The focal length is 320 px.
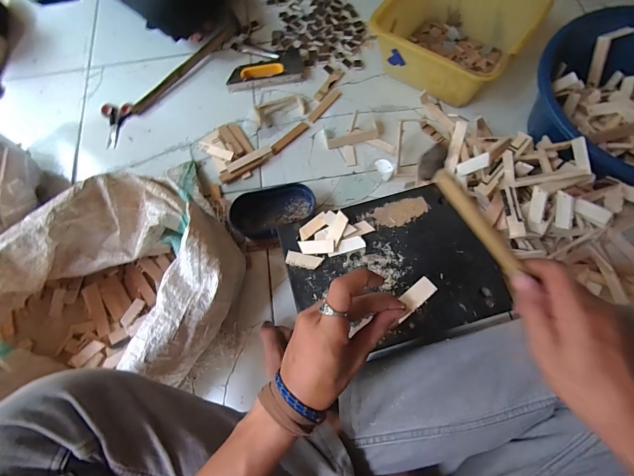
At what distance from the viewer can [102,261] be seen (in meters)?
0.52

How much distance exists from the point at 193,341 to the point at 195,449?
167mm

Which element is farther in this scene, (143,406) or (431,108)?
(431,108)

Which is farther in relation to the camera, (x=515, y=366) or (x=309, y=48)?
(x=309, y=48)

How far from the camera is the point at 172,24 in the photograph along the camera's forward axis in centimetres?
63.6

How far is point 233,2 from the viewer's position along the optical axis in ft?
2.70

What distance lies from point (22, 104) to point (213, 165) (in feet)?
1.61

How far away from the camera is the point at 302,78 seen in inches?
28.08

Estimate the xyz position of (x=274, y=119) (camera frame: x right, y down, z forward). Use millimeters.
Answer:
(-92, -257, 696)

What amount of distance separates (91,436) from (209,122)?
61.7cm

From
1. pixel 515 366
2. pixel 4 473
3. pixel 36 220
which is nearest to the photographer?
pixel 4 473

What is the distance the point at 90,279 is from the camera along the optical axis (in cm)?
58.3

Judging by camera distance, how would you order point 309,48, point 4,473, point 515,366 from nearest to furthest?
1. point 4,473
2. point 515,366
3. point 309,48

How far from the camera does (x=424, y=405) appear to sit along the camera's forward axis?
0.38 m

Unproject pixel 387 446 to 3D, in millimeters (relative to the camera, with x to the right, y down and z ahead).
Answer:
(84, 247, 380)

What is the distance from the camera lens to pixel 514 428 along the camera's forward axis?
0.35m

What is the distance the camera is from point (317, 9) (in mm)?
763

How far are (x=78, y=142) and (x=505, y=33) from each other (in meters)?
0.95

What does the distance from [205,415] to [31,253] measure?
335 millimetres

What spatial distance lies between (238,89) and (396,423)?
27.73 inches

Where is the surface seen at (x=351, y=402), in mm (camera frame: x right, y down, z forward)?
(45, 213, 415)

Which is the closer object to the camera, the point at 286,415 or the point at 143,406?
the point at 286,415

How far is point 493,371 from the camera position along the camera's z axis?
1.186 ft
